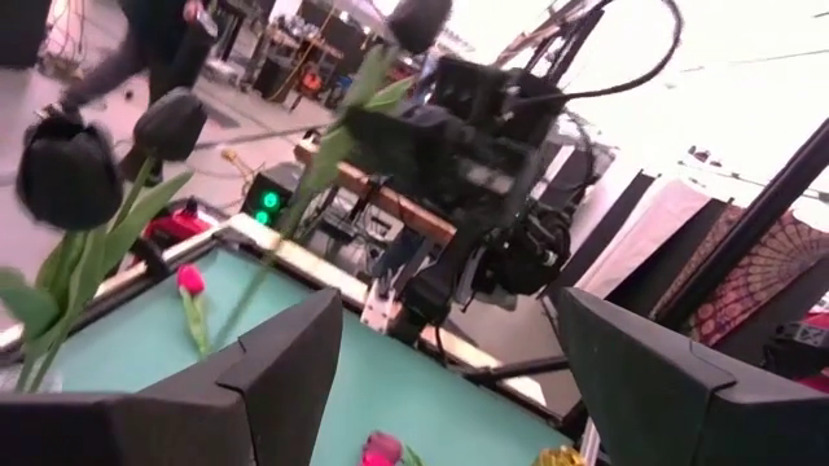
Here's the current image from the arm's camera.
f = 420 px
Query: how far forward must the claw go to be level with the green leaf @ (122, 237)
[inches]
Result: ~4.8 inches
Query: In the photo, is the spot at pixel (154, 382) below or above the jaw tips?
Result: Below
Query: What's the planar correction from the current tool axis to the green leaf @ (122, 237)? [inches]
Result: Left 6.9 inches / down 1.0 inches
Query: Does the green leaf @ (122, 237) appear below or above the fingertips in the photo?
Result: Above
